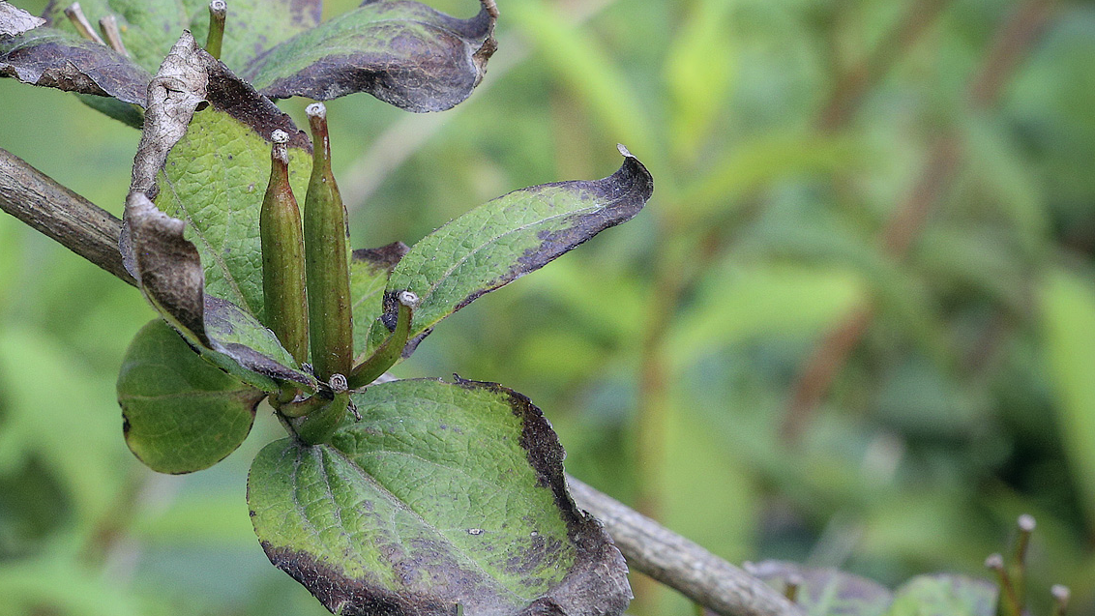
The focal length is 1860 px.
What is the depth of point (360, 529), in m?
0.14
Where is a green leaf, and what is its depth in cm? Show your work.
Location: (438, 516)
Opposite edges: (249, 473), (620, 557)
Size in the image = √((620 - 249)² + (557 - 473)²) = 380 px
Real size ≈ 2.9 cm
Distance from the camera = focal length × real size / size in the image = 1860 × 2.9 / 380 = 14.2 cm
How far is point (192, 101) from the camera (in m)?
0.14
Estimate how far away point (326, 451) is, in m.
0.15
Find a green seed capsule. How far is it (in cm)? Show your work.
Location: (327, 259)
Opposite edges: (319, 102), (333, 373)
Size in the image = √((333 - 319)² + (373 - 102)²) = 271 px
Real size ≈ 2.1 cm
Distance from the camera = focal length × real size / size in the image = 1860 × 2.1 / 271 = 14.4 cm
